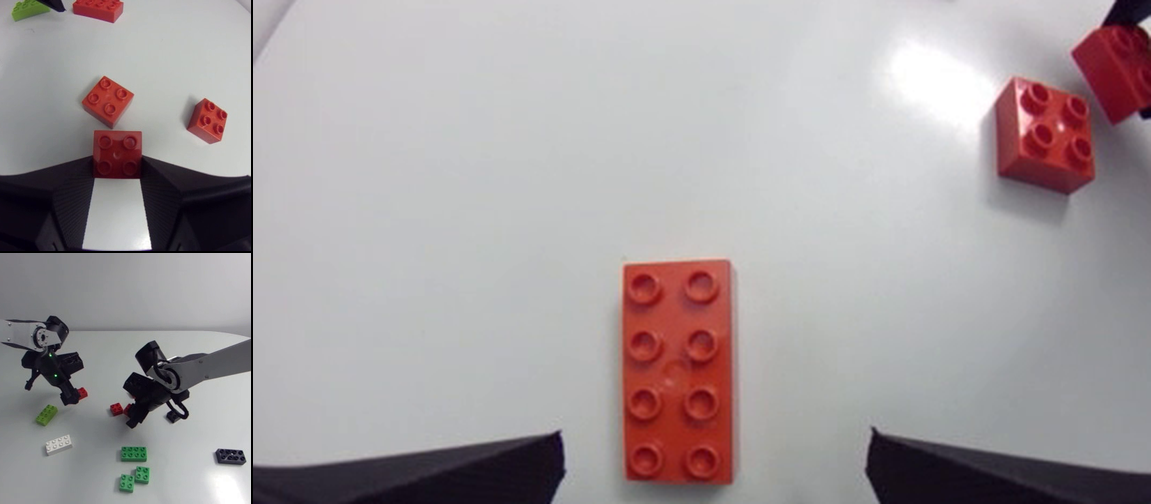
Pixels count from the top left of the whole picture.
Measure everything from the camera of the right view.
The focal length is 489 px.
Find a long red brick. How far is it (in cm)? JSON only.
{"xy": [677, 372], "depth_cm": 13.3}
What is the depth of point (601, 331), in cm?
15.9
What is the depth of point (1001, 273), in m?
0.140
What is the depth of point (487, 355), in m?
0.165
